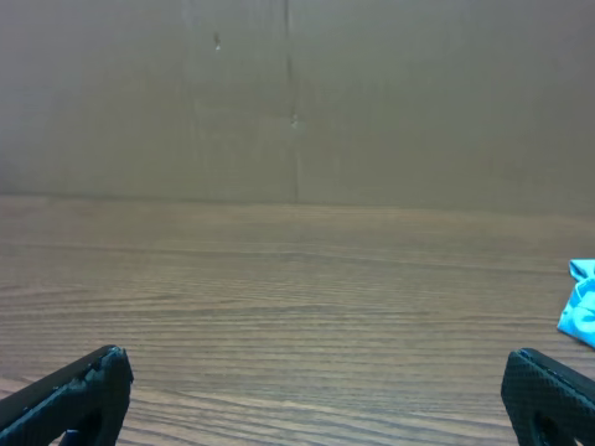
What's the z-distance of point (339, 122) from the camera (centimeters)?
58.1
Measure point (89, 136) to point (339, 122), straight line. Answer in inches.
16.0
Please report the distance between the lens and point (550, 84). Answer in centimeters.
50.6
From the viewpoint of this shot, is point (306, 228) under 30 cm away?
No.
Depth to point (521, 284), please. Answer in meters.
0.429
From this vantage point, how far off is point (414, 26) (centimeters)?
50.8
